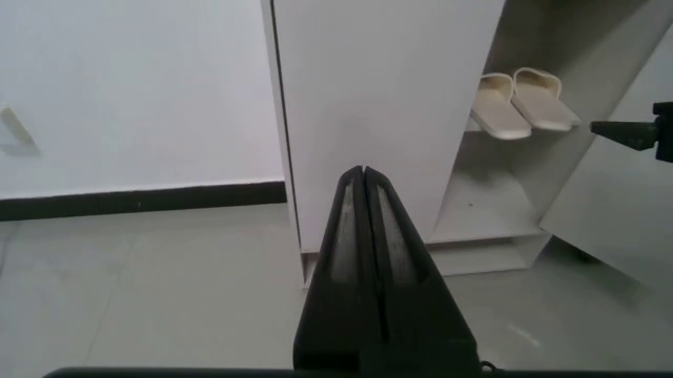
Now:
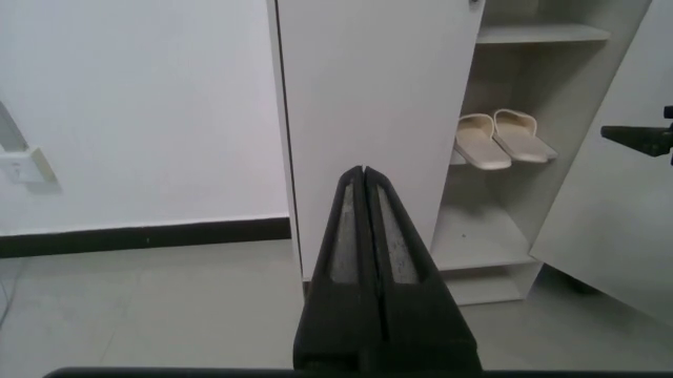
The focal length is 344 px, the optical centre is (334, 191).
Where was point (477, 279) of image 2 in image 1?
[482, 248]
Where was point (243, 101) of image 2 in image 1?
[232, 55]
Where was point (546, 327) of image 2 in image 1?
[548, 297]
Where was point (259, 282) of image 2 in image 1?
[256, 249]
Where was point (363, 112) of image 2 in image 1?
[368, 75]
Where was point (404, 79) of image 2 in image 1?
[417, 35]
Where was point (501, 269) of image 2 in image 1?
[506, 237]
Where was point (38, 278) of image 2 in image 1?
[29, 243]
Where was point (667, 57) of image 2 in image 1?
out of view
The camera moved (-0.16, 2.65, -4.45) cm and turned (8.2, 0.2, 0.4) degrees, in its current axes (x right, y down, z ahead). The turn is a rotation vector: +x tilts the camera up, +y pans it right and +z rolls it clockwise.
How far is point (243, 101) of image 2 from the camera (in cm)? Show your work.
In image 1: (232, 55)
Lens distortion: small
With the camera's turn undone = (232, 55) rotated by (-8.2, -0.2, -0.4) degrees = (234, 110)
Parallax in x = 234 - 243 = -9 px, too small to triangulate
Depth ≈ 63.2 cm
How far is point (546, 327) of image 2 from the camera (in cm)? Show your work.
In image 1: (548, 297)
Lens distortion: small
With the camera's turn undone = (548, 297) rotated by (-8.2, -0.2, -0.4) degrees = (559, 352)
Parallax in y = 352 - 327 = 25 px
Pixels from centre = 352 - 191 = 161 px
Depth = (focal length · move down - pixels from centre · move ahead) / parallax = (344 · 2.65 - 161 · (-4.45)) / 25 = (911.6 - (-716.45)) / 25 = 1628.05 / 25 = 65.1 cm
